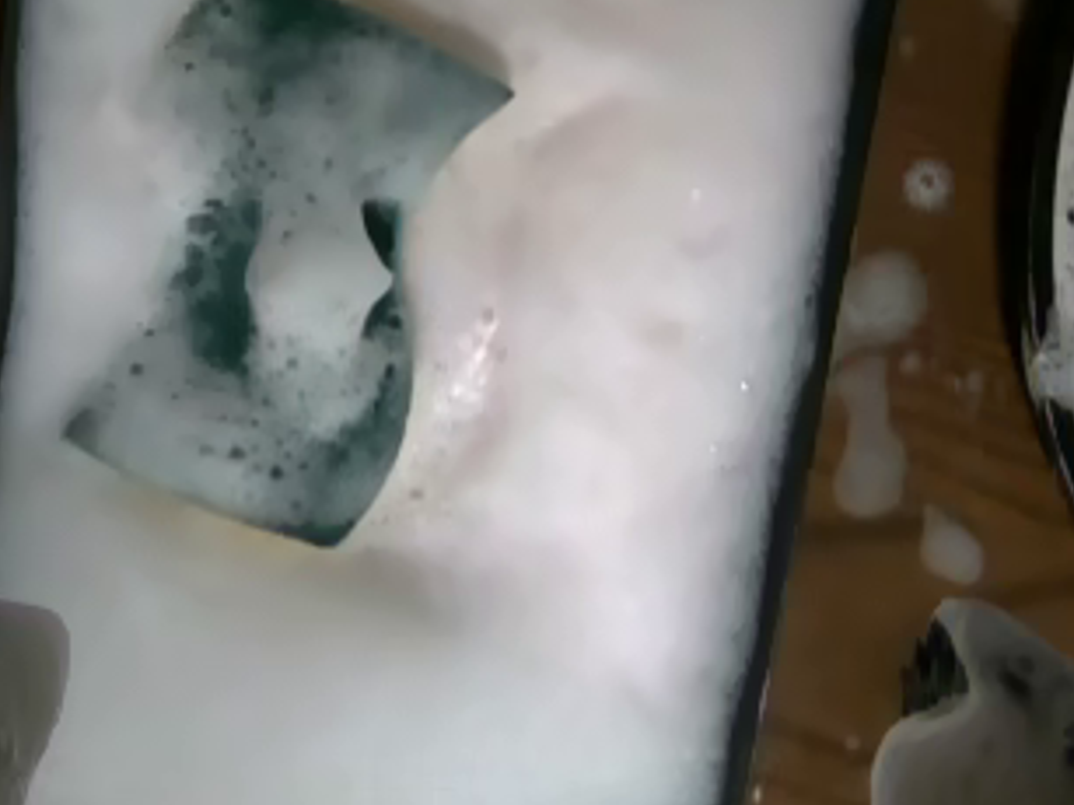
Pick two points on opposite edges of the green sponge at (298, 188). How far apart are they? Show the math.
Physical size ≈ 11.2 cm
Endpoints: (201, 502), (355, 8)
Apparent size = √((355 − 201)² + (502 − 8)²) = 517 px
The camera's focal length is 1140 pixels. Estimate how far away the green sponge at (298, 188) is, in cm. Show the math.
Distance from the camera = focal length × physical size / apparent size = 1140 × 11.2 / 517 = 24.7 cm
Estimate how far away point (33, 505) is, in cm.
24.4
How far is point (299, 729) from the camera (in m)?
0.26
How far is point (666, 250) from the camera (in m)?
0.26
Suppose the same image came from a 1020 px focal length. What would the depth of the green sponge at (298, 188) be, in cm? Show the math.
Distance from the camera = focal length × physical size / apparent size = 1020 × 11.2 / 517 = 22.1 cm
